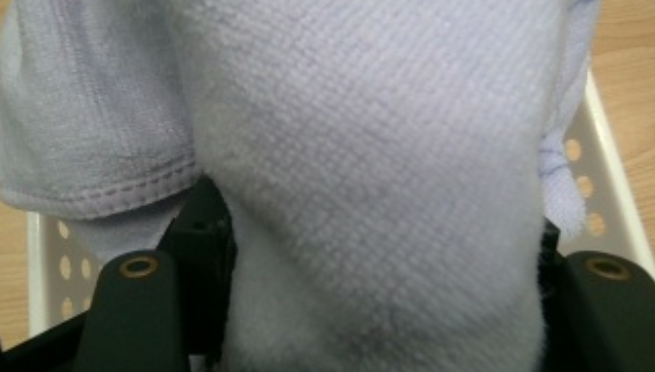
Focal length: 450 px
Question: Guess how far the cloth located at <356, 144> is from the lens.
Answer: Close to 0.064 m.

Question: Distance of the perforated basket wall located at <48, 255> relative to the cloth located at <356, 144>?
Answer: It comes to 0.133 m.

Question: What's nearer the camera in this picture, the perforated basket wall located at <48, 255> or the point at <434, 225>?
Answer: The point at <434, 225>, I think.

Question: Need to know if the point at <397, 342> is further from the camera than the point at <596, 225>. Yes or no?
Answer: No.

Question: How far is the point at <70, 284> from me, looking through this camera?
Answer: It's about 0.157 m away.

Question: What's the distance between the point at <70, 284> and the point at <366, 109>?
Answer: roughly 0.144 m

